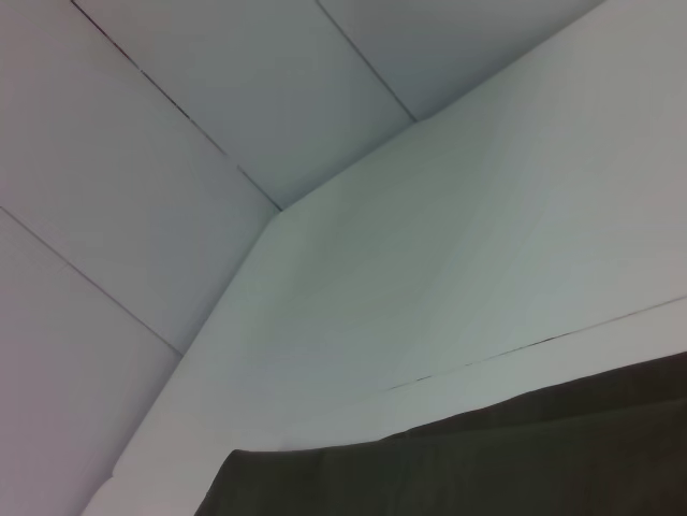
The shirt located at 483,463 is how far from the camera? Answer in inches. 16.2
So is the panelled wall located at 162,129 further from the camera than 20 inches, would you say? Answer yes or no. Yes
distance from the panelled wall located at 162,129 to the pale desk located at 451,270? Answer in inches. 30.2
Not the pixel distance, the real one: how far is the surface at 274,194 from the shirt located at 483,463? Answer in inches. 37.5
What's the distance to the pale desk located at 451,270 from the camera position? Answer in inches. 24.4
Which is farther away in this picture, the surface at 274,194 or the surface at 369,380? surface at 274,194
